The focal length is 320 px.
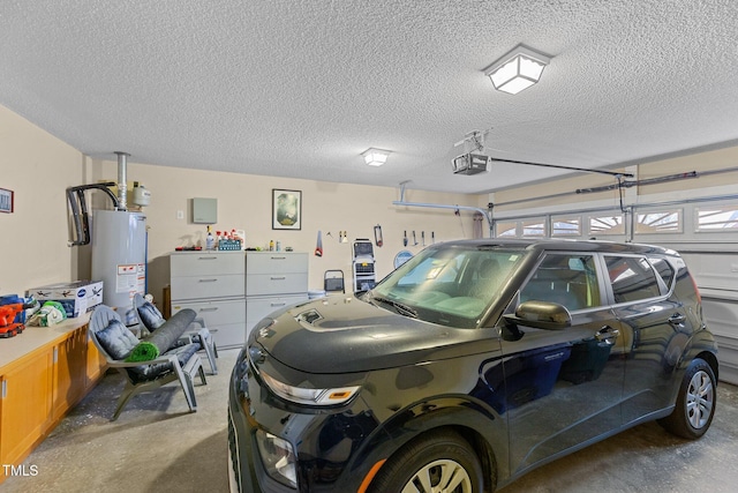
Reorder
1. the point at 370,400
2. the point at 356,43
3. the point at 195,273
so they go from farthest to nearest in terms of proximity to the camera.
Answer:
the point at 195,273 → the point at 356,43 → the point at 370,400

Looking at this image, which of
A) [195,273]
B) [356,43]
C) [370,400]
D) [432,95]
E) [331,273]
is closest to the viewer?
[370,400]

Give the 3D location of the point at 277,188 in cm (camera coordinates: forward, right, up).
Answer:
(521, -151, 95)

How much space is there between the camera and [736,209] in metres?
3.50

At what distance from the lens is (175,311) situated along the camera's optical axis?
4070mm

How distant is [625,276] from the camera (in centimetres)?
206

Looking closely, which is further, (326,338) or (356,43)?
(356,43)

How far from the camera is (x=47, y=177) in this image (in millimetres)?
3168

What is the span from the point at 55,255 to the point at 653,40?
525cm

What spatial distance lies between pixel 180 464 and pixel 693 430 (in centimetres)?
353

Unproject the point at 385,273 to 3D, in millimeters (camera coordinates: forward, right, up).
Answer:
(6172, 327, -518)

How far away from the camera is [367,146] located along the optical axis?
364 centimetres

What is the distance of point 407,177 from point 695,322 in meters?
3.83

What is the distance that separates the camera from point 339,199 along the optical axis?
573cm

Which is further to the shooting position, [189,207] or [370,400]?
[189,207]

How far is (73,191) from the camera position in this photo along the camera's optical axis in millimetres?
3539

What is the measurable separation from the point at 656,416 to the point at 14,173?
17.1 ft

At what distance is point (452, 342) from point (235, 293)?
3.75 meters

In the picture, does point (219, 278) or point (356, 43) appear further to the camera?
point (219, 278)

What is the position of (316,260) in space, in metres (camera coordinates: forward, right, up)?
(5.55, -0.92, -0.24)

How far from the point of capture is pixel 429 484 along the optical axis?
129 centimetres

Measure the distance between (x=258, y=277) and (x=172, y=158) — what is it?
6.32 feet

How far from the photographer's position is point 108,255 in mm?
3586
